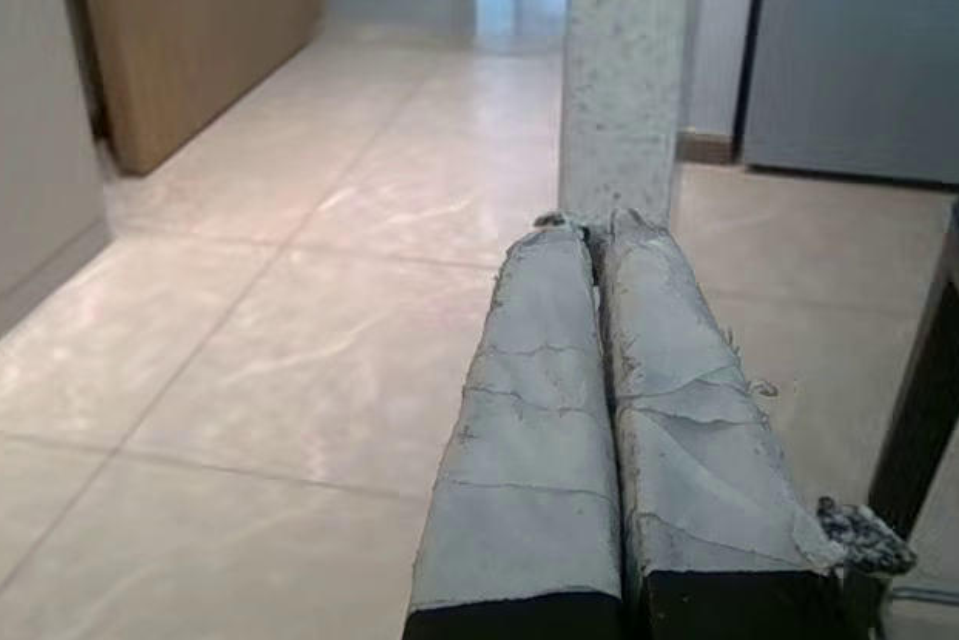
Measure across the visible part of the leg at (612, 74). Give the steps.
Physical span: about 4.0 cm
Edges: (565, 71), (687, 79)
Span in the image = sqrt((687 - 565)^2 + (79 - 71)^2) = 122 px
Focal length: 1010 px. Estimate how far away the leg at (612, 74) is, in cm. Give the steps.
Distance from the camera = focal length * physical span / span in the image = 1010 * 4.0 / 122 = 33.1 cm
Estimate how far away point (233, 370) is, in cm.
152.5
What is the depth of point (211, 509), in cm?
126.4
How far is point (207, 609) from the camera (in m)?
1.121
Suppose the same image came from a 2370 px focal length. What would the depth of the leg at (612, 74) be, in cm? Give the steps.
Distance from the camera = focal length * physical span / span in the image = 2370 * 4.0 / 122 = 77.7 cm
